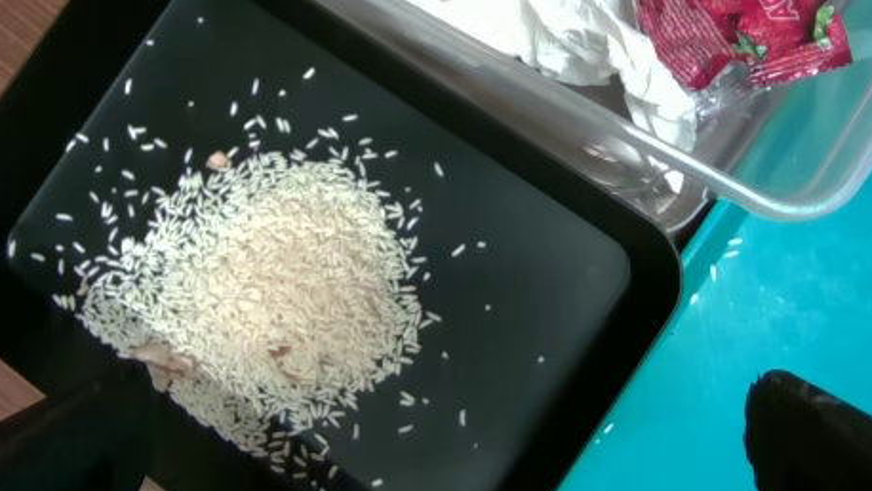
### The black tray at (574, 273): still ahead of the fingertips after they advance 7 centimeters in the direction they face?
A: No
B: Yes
B: Yes

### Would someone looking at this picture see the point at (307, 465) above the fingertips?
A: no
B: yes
A: no

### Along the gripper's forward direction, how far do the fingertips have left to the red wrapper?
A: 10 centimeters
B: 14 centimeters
B: 14 centimeters

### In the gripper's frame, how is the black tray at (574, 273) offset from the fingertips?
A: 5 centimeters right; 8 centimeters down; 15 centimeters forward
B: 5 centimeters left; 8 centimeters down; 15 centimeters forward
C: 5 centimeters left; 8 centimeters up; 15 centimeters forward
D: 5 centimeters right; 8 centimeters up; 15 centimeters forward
A: 5 centimeters right; 8 centimeters down; 15 centimeters forward

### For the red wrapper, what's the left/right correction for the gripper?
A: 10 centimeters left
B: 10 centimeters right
B: 10 centimeters right

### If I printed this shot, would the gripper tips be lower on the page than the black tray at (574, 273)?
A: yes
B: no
A: yes

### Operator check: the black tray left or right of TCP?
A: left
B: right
B: right

